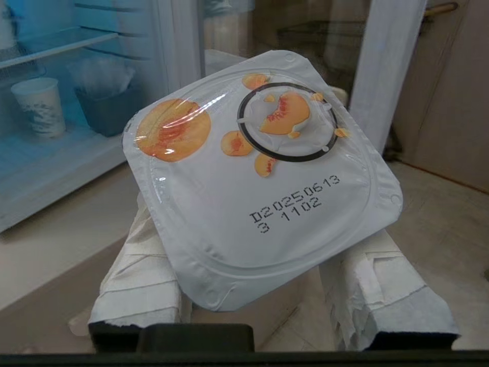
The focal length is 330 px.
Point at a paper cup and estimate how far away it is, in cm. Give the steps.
Pixel: (38, 107)
Endpoints: (33, 79), (43, 137)
Apparent size = sqrt((43 - 33)**2 + (137 - 79)**2) = 59 px
Physical size ~ 10.0 cm
Distance from the camera = focal length * physical size / apparent size = 330 * 10.0 / 59 = 55.9 cm
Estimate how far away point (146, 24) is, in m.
0.550
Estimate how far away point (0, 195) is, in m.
0.462
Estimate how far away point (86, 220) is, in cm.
50.2
